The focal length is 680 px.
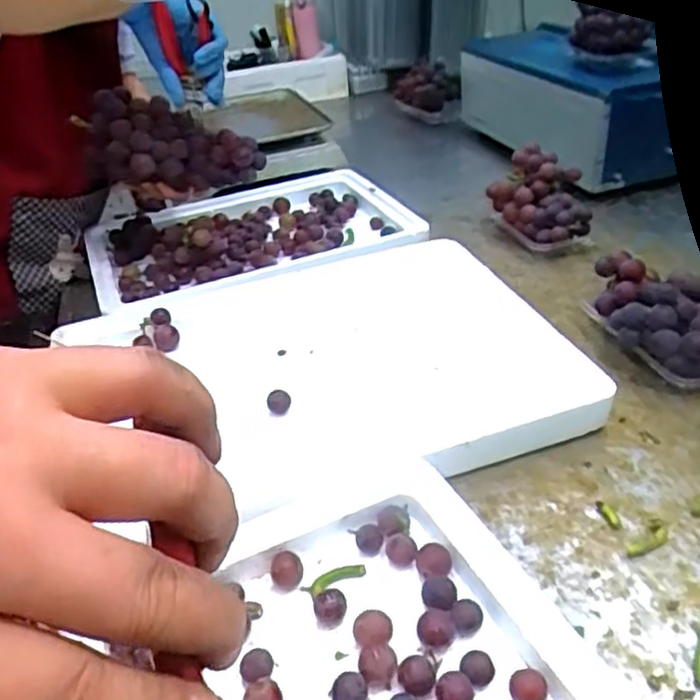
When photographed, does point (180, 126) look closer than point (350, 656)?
No

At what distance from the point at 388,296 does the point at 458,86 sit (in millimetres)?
830

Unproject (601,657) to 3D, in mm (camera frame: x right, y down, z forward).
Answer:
(170, 208, 458)

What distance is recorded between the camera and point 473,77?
1.337 meters

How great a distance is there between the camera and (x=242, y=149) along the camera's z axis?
82.2 centimetres

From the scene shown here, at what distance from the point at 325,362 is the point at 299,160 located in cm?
52.3

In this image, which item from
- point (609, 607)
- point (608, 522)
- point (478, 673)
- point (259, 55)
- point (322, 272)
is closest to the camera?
point (478, 673)

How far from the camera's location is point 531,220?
91.6 centimetres

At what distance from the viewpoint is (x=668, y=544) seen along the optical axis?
0.529m

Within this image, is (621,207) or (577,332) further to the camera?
(621,207)

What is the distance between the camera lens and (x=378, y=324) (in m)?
0.774

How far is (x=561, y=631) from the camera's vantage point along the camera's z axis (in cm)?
46.6

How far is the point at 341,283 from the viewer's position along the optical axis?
2.711 ft

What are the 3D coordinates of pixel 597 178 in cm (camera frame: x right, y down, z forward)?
(37.8, -26.1, 103.1)

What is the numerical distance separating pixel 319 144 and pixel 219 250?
1.069 ft

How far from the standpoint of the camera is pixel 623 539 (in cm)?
53.7

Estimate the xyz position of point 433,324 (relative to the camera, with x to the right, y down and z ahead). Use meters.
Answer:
(0.093, -0.028, 0.756)

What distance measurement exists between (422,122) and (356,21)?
280 millimetres

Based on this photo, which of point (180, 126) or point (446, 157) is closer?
point (180, 126)

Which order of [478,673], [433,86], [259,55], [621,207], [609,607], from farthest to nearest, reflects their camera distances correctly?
[259,55], [433,86], [621,207], [609,607], [478,673]

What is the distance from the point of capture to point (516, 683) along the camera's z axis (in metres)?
0.420

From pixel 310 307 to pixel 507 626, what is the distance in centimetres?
43.8

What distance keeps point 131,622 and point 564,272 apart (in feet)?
2.668
